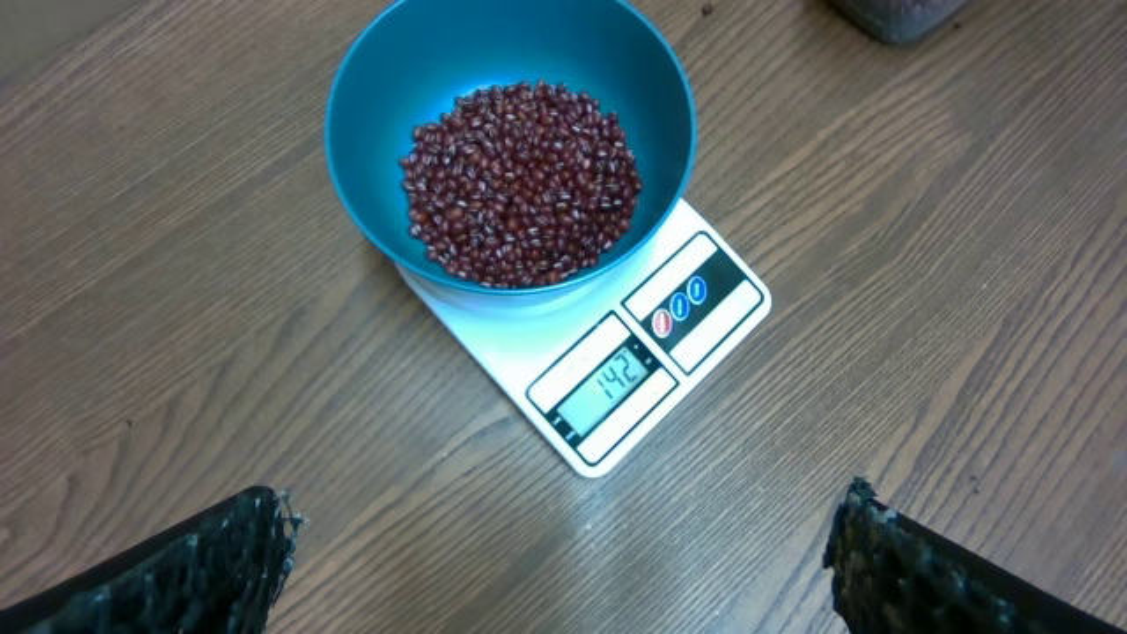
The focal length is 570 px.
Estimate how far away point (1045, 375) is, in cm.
34.2
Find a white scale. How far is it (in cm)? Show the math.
Location: (596, 351)
Endpoints: (495, 380), (688, 204)
Size in the image = sqrt((688 - 495)**2 + (380 - 204)**2) = 261 px
True size ~ 15.0 cm
Depth = focal length * true size / size in the image = 570 * 15.0 / 261 = 32.8 cm
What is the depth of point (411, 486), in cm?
30.9
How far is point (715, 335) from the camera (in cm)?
32.3
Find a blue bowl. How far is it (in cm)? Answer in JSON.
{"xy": [441, 46], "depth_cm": 29.8}
